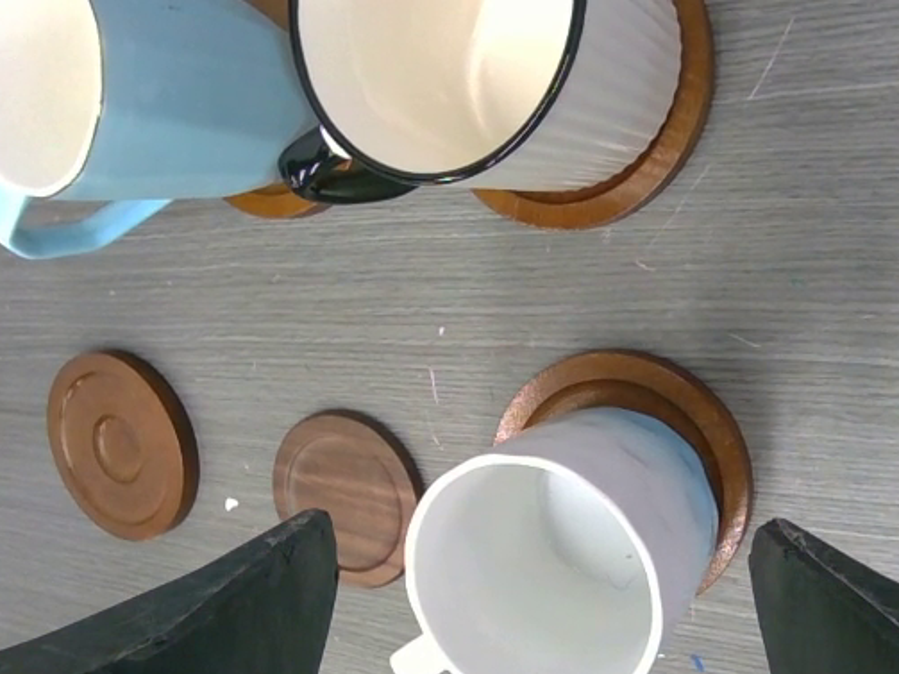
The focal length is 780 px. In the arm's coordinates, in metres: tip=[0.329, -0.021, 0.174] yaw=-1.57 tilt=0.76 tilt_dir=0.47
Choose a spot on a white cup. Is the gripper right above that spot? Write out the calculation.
White cup: pixel (474, 93)
Going straight down, the gripper lands at: (710, 407)
Error right in the picture ~ -0.088 m
Error up in the picture ~ 0.113 m
Picture right, in the arm's axes = (cos(yaw), sin(yaw)) = (cos(-1.57), sin(-1.57)) = (0.001, -1.000)
Picture up, in the arm's axes = (-sin(yaw), cos(yaw)) = (1.000, 0.001)
Move = error right * picture right + error up * picture up = -0.088 * (0.001, -1.000) + 0.113 * (1.000, 0.001) = (0.113, 0.088) m
New position = tip + move = (0.329, -0.021) + (0.113, 0.088) = (0.442, 0.067) m
Distance to move = sqrt(0.113**2 + 0.088**2) = 0.143 m
Lined up (within 0.02 m)? 0.143 >= 0.02, so no
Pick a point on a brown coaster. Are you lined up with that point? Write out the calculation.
Brown coaster: pixel (117, 419)
Going straight down, the gripper lands at: (710, 407)
Error right in the picture ~ -0.332 m
Error up in the picture ~ -0.031 m
Picture right, in the arm's axes = (cos(yaw), sin(yaw)) = (cos(-1.57), sin(-1.57)) = (0.001, -1.000)
Picture up, in the arm's axes = (-sin(yaw), cos(yaw)) = (1.000, 0.001)
Move = error right * picture right + error up * picture up = -0.332 * (0.001, -1.000) + (-0.031) * (1.000, 0.001) = (-0.031, 0.332) m
New position = tip + move = (0.329, -0.021) + (-0.031, 0.332) = (0.298, 0.311) m
Distance to move = sqrt((-0.031)**2 + 0.332**2) = 0.333 m
Lined up (within 0.02 m)? 0.333 >= 0.02, so no
